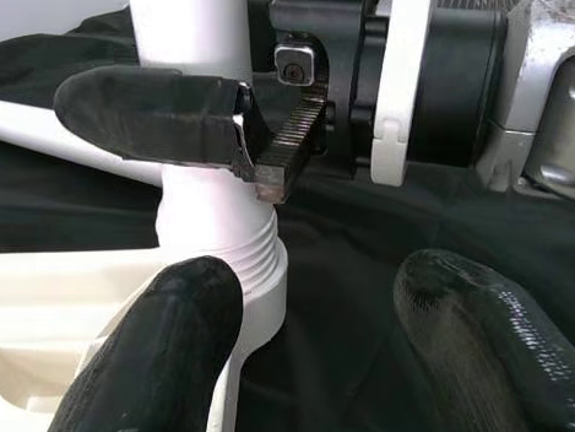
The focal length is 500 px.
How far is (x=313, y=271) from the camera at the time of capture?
0.931ft

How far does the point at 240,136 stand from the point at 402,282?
5.8cm

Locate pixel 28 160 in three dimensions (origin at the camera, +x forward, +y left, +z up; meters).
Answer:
(0.391, 0.202, 0.044)

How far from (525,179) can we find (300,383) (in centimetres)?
13.5

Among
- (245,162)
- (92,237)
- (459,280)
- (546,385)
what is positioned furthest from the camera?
(92,237)

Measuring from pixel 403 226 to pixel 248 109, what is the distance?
0.674ft

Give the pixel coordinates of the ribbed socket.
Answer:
(236, 262)

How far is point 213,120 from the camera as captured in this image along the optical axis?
0.13 meters

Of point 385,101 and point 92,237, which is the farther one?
point 92,237

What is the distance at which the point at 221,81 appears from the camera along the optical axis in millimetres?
136

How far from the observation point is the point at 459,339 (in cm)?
7.3

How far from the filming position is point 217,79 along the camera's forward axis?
0.14 meters

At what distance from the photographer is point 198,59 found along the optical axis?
156 mm

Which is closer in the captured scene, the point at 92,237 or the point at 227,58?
the point at 227,58

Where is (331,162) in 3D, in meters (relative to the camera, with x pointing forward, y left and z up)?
(0.157, -0.014, 0.016)

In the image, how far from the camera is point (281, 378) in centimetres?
22.6

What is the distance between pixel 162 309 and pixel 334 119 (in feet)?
0.29

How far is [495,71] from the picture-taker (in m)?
0.13
